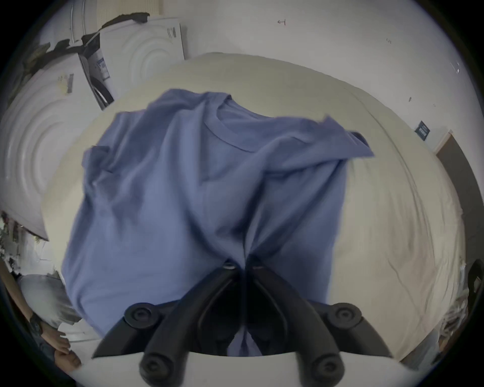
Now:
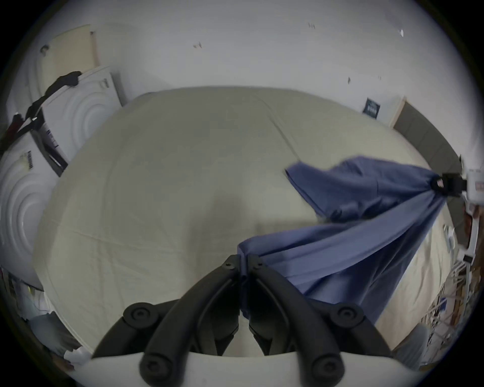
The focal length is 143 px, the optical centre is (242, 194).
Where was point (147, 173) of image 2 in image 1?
[287, 108]
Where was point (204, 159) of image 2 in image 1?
[345, 119]
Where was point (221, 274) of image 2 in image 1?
on the gripper
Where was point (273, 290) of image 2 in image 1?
on the gripper
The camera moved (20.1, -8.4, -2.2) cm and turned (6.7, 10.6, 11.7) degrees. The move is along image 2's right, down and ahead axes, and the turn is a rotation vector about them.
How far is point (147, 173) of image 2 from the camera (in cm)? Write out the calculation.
In image 1: (287, 108)
Lens distortion: too large to triangulate
Depth ≈ 25.2 cm
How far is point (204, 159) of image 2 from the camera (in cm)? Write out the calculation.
In image 1: (345, 119)
Lens distortion: too large to triangulate
Depth ≈ 27.4 cm
